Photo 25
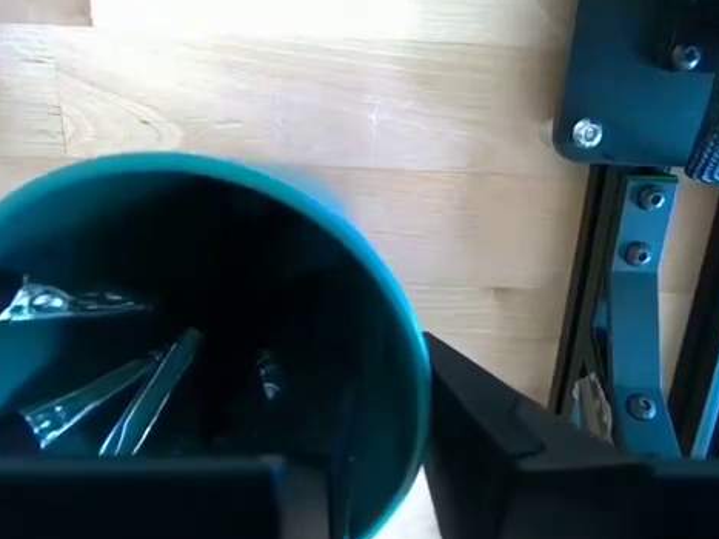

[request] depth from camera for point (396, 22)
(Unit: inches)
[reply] About 7.1 inches from the camera.
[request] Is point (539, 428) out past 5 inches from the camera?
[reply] no
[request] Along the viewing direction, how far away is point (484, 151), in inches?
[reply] Point (484, 151) sits about 7.7 inches away.
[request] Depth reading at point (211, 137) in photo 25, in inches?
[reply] Its depth is about 7.4 inches.
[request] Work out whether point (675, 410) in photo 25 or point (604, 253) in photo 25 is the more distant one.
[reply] I'd go with point (675, 410) in photo 25.
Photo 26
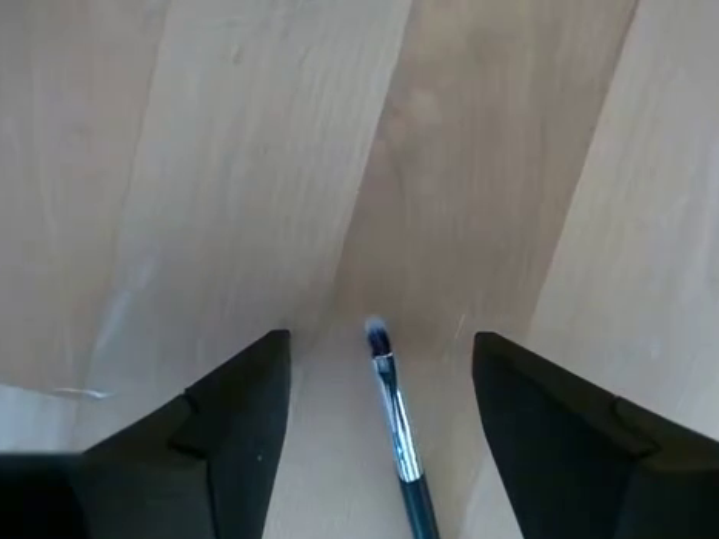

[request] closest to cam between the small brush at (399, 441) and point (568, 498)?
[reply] Pretty sure it's point (568, 498).
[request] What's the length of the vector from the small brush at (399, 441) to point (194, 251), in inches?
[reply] About 2.5 inches.
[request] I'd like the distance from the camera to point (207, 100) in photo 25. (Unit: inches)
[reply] Its depth is about 7.3 inches.
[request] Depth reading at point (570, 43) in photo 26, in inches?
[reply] It's 4.3 inches away.
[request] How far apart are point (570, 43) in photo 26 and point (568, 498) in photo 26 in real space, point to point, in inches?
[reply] The distance is about 3.6 inches.
